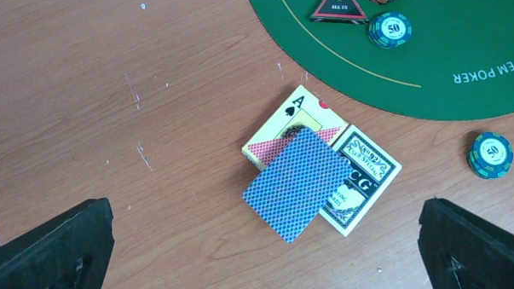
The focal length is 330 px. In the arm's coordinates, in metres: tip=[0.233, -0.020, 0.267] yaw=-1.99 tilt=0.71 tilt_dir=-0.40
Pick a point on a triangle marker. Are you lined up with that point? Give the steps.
Triangle marker: at (339, 8)
Spot straight below the gripper: (271, 201)
Error right in the picture ≈ 0.080 m
Error up in the picture ≈ 0.213 m
Picture right, in the arm's axes = (cos(yaw), sin(yaw)) = (cos(-1.99), sin(-1.99)) = (-0.407, -0.913)
Picture up, in the arm's axes = (-sin(yaw), cos(yaw)) = (0.913, -0.407)
Move = error right × picture right + error up × picture up = 0.080 × (-0.407, -0.913) + 0.213 × (0.913, -0.407) = (0.162, -0.160) m
Goal = tip + move = (0.233, -0.020) + (0.162, -0.160) = (0.395, -0.180) m
Distance to move = √(0.162² + (-0.160)²) = 0.228 m
Lined up (within 0.02 m)? 0.228 ≥ 0.02, so no
